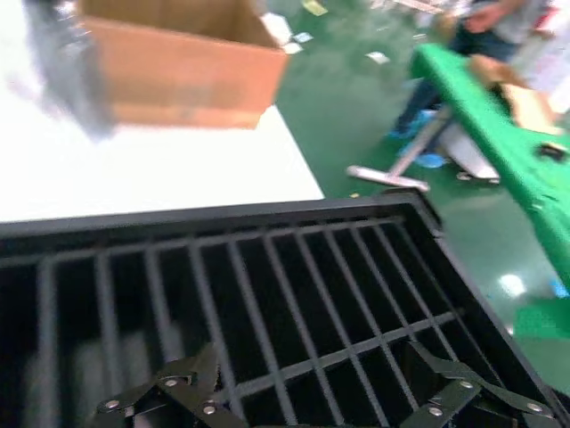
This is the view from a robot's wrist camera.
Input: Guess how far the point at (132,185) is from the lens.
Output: 50.1 centimeters
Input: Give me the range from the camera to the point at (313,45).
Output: 283.9 centimeters
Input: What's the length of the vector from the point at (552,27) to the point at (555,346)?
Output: 599.1 centimeters
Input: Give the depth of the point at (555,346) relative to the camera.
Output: 157.9 centimeters
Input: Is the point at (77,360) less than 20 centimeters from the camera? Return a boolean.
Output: false
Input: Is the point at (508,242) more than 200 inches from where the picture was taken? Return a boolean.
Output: false
